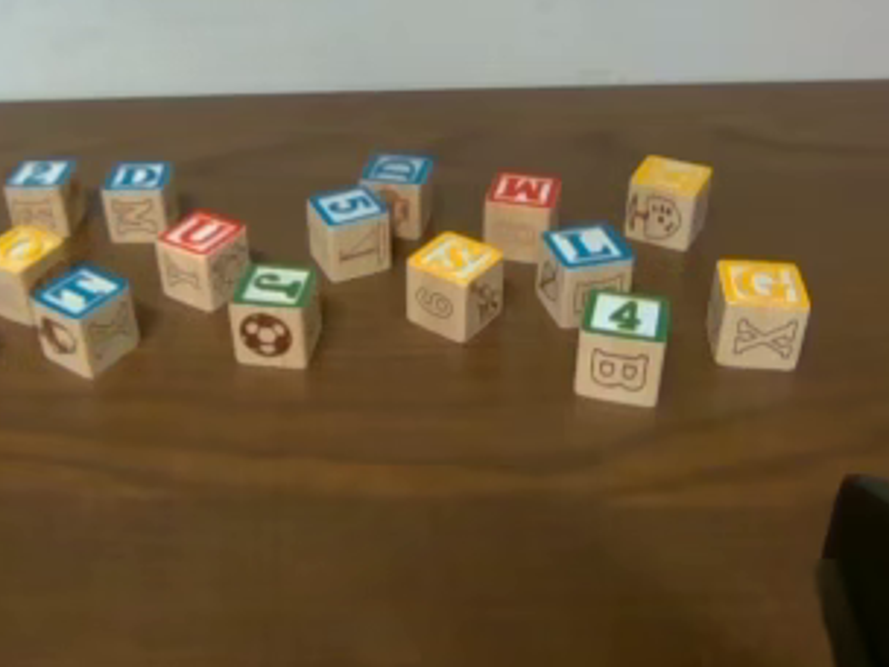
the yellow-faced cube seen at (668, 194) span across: 3.4 centimetres
